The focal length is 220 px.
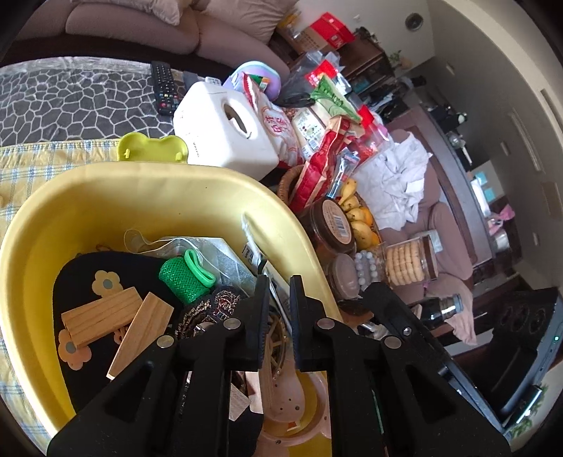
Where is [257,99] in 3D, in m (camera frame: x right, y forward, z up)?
(-0.046, 0.381, 0.255)

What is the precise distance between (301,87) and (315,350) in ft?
2.054

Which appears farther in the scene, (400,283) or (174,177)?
(400,283)

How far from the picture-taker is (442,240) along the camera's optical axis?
3.910ft

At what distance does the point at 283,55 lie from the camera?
1.074 metres

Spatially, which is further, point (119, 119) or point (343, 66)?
point (343, 66)

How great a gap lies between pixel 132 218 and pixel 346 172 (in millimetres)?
405

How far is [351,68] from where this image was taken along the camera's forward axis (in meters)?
1.660

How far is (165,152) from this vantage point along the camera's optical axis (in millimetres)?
138

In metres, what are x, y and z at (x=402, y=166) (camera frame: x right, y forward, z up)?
(0.781, 1.200, 0.386)

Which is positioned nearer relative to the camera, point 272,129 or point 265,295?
point 265,295

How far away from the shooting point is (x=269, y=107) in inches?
17.35

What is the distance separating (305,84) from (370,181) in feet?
2.382

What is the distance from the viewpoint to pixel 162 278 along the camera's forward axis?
118mm

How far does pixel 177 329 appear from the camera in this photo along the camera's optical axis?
10.0 cm

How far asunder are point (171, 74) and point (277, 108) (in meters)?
0.263

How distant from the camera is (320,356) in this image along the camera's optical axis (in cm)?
6.7
